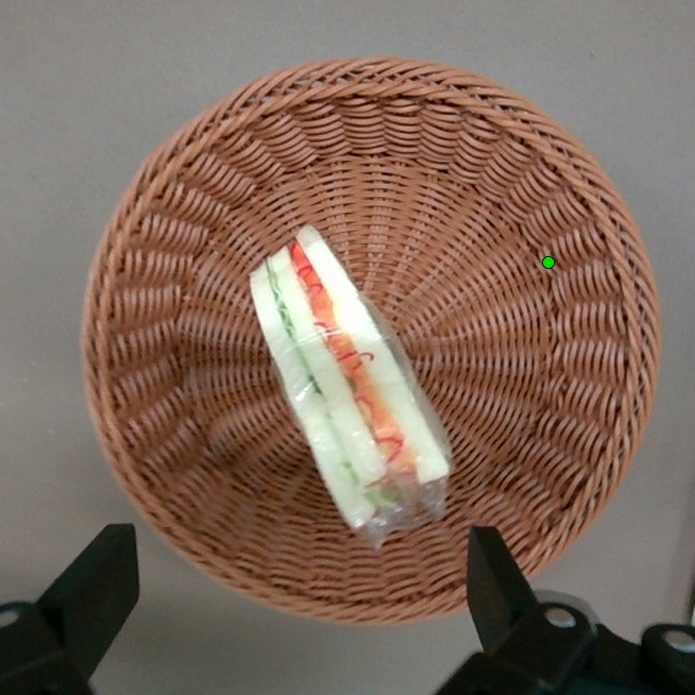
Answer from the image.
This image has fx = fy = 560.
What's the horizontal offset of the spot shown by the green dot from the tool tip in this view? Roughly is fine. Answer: right: 123 millimeters
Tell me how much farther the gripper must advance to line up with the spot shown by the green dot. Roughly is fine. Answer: about 161 millimeters
